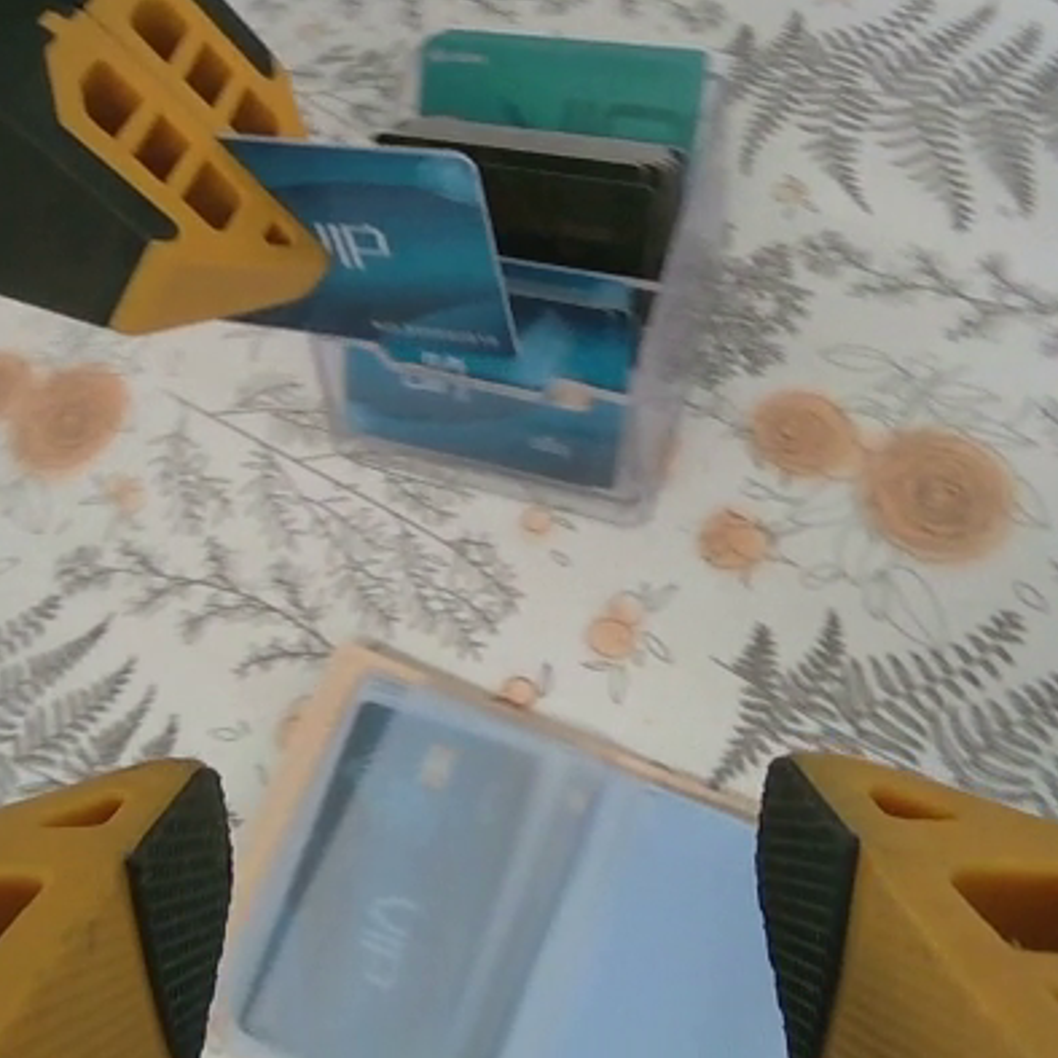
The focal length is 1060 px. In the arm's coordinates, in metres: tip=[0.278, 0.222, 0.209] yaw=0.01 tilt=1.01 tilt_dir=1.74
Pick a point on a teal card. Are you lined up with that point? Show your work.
Teal card: pixel (567, 73)
Going straight down, the gripper lands at: (685, 955)
Gap right in the picture ≈ -0.007 m
Gap up in the picture ≈ 0.231 m
Picture right, in the arm's axes = (cos(yaw), sin(yaw)) = (cos(0.01), sin(0.01)) = (1.000, 0.010)
Picture up, in the arm's axes = (-sin(yaw), cos(yaw)) = (-0.010, 1.000)
Move = gap right × picture right + gap up × picture up = -0.007 × (1.000, 0.010) + 0.231 × (-0.010, 1.000) = (-0.009, 0.231) m
Goal = tip + move = (0.278, 0.222) + (-0.009, 0.231) = (0.269, 0.453) m
Length of the move = √((-0.009)² + 0.231²) = 0.231 m
Lined up (within 0.02 m)? 0.231 ≥ 0.02, so no
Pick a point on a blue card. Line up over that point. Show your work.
Blue card: pixel (393, 261)
Going straight down, the gripper lands at: (685, 955)
Gap right in the picture ≈ -0.033 m
Gap up in the picture ≈ 0.111 m
Picture right, in the arm's axes = (cos(yaw), sin(yaw)) = (cos(0.01), sin(0.01)) = (1.000, 0.010)
Picture up, in the arm's axes = (-sin(yaw), cos(yaw)) = (-0.010, 1.000)
Move = gap right × picture right + gap up × picture up = -0.033 × (1.000, 0.010) + 0.111 × (-0.010, 1.000) = (-0.034, 0.111) m
Goal = tip + move = (0.278, 0.222) + (-0.034, 0.111) = (0.244, 0.333) m
Length of the move = √((-0.034)² + 0.111²) = 0.116 m
Lined up already (within 0.02 m)? 0.116 ≥ 0.02, so no
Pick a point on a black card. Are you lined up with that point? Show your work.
Black card: pixel (527, 186)
Going straight down, the gripper lands at: (685, 955)
Gap right in the picture ≈ -0.021 m
Gap up in the picture ≈ 0.195 m
Picture right, in the arm's axes = (cos(yaw), sin(yaw)) = (cos(0.01), sin(0.01)) = (1.000, 0.010)
Picture up, in the arm's axes = (-sin(yaw), cos(yaw)) = (-0.010, 1.000)
Move = gap right × picture right + gap up × picture up = -0.021 × (1.000, 0.010) + 0.195 × (-0.010, 1.000) = (-0.023, 0.195) m
Goal = tip + move = (0.278, 0.222) + (-0.023, 0.195) = (0.255, 0.417) m
Length of the move = √((-0.023)² + 0.195²) = 0.196 m
Lined up (within 0.02 m)? 0.196 ≥ 0.02, so no
